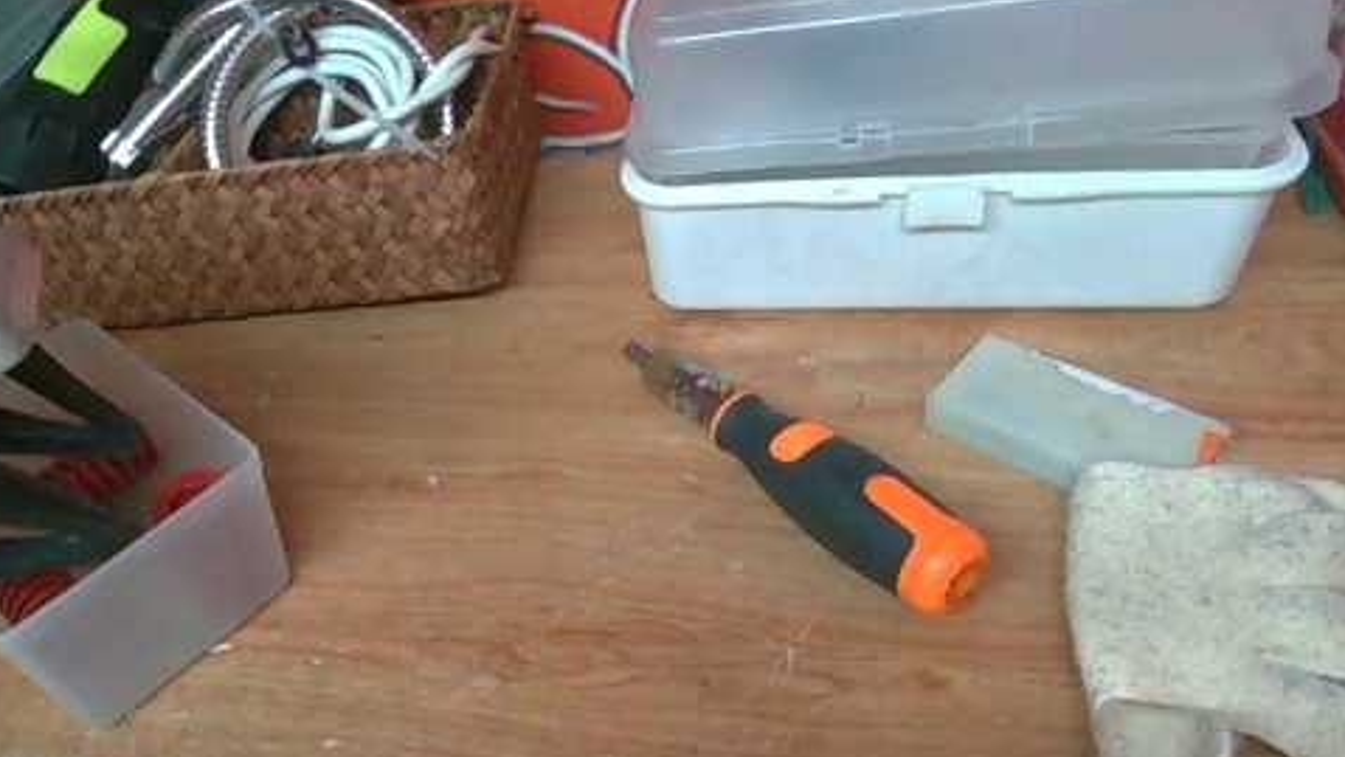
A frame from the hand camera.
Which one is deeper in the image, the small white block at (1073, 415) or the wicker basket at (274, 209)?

The wicker basket is further away.

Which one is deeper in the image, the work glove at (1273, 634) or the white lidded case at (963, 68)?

The white lidded case is further away.

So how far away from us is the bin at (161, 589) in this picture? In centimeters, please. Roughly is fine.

About 38 cm from the camera.

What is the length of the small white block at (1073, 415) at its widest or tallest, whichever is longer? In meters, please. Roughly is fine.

Looks like 0.09 m.

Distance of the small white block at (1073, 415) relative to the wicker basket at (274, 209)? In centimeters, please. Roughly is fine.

About 36 cm, straight-line.

